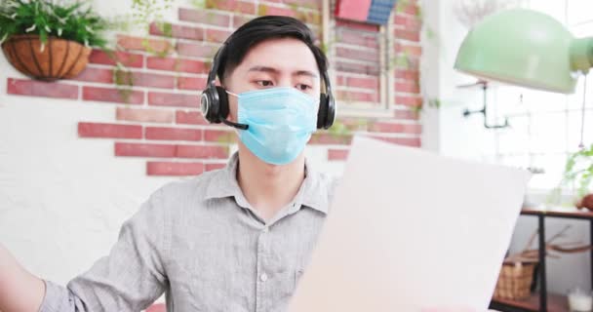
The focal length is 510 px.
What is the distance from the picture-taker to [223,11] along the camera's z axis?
2293 millimetres

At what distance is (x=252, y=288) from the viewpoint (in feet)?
3.78

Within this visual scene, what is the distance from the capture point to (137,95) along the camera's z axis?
208cm

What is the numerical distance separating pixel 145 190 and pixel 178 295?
982mm

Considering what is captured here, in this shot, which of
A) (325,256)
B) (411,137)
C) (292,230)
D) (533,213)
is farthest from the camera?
(411,137)

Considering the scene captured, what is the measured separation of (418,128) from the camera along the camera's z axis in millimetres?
2891

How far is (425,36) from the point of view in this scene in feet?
9.52

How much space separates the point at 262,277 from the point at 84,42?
124 cm

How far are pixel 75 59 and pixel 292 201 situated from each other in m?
1.12

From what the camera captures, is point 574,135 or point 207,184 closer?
point 207,184

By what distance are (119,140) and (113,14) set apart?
507mm

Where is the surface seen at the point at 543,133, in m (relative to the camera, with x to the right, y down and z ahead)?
(1.35, -0.13, 2.78)

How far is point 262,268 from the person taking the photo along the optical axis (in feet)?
3.80

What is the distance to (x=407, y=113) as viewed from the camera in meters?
2.84

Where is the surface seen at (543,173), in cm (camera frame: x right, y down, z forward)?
(122, 8, 251)

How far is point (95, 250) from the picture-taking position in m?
1.97

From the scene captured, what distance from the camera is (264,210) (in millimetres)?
1235

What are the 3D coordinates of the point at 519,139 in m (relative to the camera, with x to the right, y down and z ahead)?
(1.27, -0.09, 2.90)

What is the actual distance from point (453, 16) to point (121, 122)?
6.31 feet

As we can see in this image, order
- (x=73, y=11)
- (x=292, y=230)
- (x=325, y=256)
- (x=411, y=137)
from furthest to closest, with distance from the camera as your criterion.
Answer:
(x=411, y=137) > (x=73, y=11) > (x=292, y=230) > (x=325, y=256)

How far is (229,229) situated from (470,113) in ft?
6.87

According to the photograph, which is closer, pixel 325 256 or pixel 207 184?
pixel 325 256

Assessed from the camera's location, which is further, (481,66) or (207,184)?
(207,184)
